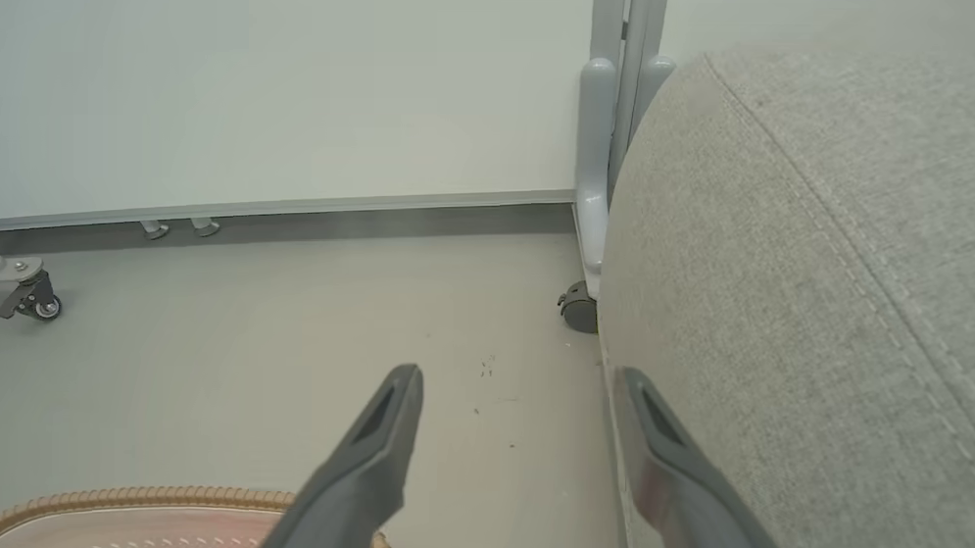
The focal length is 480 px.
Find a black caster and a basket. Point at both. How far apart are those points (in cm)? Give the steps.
Black caster: at (578, 307), depth ~ 55.2 cm
Basket: at (166, 500), depth ~ 29.4 cm
Difference across the image ~ 33.0 cm
Depth difference = 55.2 - 29.4 = 25.8 cm
Total distance = sqrt(difference across the image**2 + depth difference**2) = sqrt(33.0**2 + 25.8**2) = 41.9 cm
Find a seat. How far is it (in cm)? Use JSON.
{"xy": [853, 283], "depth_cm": 14.2}
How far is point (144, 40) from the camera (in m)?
0.518
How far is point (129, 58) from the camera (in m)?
0.531
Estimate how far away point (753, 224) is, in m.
0.185
